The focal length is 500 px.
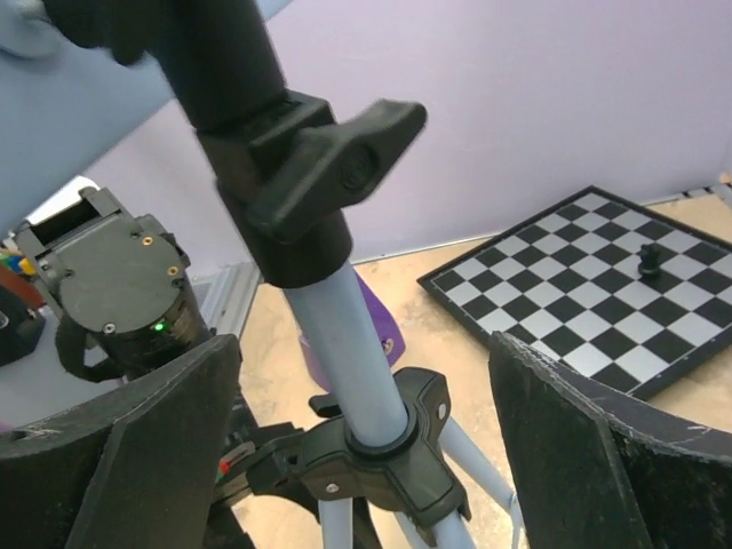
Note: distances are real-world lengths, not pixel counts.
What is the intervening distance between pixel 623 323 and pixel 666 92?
0.36m

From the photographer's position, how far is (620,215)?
0.69 m

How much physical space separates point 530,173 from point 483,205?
85mm

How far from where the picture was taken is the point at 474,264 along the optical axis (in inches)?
27.21

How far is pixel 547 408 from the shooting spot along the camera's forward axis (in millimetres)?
98

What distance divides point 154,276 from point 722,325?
21.28 inches

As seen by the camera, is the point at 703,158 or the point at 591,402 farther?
the point at 703,158

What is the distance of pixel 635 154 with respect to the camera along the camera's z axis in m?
0.73

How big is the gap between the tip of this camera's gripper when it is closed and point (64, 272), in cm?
17.2

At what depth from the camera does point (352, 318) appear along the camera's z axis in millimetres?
131

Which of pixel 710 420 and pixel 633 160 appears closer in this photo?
pixel 710 420

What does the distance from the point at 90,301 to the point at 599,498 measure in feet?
0.73

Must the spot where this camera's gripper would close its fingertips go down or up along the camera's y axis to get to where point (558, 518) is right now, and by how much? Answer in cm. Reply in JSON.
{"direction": "down", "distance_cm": 1.8}

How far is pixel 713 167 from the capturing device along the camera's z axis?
0.74 meters

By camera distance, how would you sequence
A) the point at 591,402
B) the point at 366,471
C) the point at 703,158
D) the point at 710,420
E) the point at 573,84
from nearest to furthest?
1. the point at 591,402
2. the point at 366,471
3. the point at 710,420
4. the point at 573,84
5. the point at 703,158

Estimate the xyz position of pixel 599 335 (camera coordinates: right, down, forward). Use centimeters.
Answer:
(25.4, 6.7, 53.6)

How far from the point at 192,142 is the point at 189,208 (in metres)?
0.12

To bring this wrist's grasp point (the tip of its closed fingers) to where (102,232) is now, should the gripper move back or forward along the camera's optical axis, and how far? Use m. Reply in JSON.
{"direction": "forward", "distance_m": 0.099}

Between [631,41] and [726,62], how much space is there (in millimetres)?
133

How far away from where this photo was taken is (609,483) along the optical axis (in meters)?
0.07

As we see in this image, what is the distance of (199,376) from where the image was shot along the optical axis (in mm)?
112

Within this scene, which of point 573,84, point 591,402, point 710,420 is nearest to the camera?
point 591,402

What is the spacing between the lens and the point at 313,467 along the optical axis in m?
0.18

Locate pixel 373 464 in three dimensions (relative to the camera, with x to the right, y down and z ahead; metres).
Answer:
(0.002, 0.063, 0.163)

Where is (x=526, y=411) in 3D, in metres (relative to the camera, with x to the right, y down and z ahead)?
(0.036, 0.031, 0.110)

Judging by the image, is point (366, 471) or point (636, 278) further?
point (636, 278)

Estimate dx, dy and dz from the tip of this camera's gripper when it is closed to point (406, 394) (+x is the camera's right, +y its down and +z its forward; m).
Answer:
(0.017, 0.015, 0.029)
